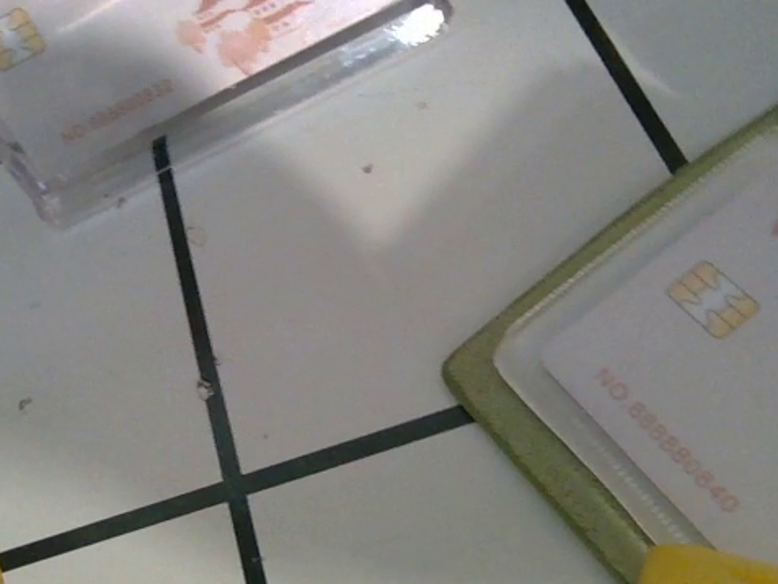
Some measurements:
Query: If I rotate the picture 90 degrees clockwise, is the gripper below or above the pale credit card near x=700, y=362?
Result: Above.
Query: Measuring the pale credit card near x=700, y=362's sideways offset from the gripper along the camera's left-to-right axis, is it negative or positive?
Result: Positive.
